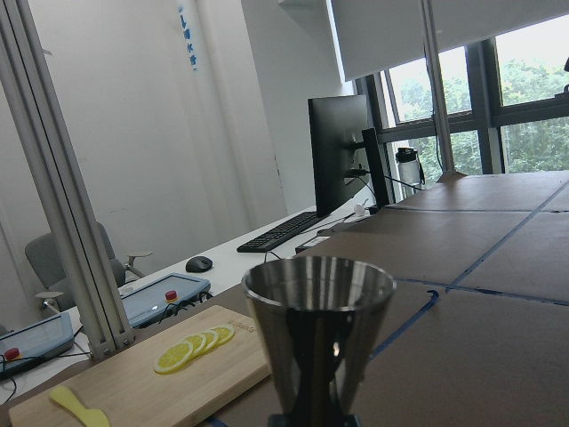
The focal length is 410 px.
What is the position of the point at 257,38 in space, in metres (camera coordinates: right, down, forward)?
(-0.164, -1.051, 2.453)

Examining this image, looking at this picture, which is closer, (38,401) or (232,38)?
(38,401)

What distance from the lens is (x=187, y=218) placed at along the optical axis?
2.926 m

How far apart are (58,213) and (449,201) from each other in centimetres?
95.3

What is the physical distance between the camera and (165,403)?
482mm

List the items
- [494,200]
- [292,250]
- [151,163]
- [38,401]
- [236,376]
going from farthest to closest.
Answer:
1. [151,163]
2. [292,250]
3. [494,200]
4. [38,401]
5. [236,376]

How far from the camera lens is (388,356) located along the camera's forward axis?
509 millimetres

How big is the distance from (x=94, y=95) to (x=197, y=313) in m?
2.193

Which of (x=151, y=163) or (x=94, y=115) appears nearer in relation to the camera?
(x=94, y=115)

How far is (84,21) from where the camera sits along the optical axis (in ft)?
8.047

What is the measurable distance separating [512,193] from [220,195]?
7.114 feet

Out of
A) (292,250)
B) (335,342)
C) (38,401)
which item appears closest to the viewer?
(335,342)

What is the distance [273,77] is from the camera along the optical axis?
2.541 metres

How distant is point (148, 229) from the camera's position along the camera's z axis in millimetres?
2730

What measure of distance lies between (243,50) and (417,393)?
7.799 ft

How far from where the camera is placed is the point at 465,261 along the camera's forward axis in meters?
0.728

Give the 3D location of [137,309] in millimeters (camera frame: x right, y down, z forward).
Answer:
(-382, 241, 1069)

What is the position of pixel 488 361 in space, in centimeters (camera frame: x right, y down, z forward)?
(22.6, 16.2, 45.7)

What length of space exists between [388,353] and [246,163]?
2.294m

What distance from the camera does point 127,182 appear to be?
2.636 m

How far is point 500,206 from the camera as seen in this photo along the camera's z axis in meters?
0.989

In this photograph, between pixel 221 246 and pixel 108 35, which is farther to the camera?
pixel 108 35
